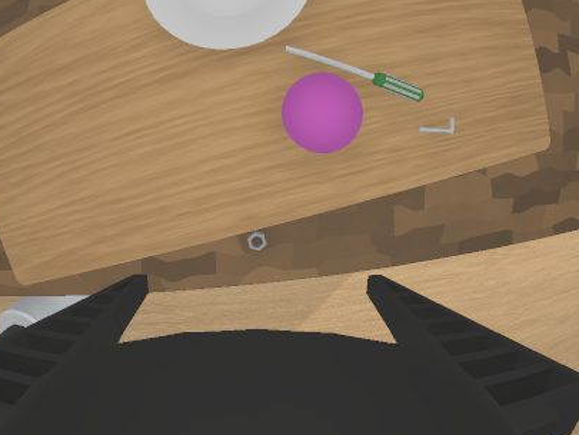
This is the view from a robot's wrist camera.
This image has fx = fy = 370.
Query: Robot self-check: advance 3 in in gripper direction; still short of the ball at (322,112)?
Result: Yes.
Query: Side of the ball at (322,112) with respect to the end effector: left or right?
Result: Right.
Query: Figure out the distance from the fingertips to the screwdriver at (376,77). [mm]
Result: 254 mm.
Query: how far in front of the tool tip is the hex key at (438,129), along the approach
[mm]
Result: 216 mm.
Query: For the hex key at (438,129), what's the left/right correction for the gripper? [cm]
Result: Right by 17.4 cm.
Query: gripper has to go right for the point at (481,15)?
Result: Yes.
